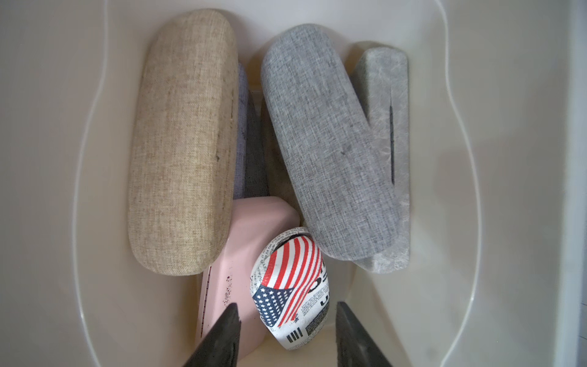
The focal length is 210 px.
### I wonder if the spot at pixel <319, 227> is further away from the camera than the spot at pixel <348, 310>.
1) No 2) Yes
2

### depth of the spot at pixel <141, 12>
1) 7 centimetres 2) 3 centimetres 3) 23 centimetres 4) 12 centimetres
4

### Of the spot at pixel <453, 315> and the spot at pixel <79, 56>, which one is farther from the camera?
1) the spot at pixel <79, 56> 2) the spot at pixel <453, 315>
2

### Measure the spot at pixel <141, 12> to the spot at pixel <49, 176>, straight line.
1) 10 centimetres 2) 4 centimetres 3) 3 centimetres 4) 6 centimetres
1

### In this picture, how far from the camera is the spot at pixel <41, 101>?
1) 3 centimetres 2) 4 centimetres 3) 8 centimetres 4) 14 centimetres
3

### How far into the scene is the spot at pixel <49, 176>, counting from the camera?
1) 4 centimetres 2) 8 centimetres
2

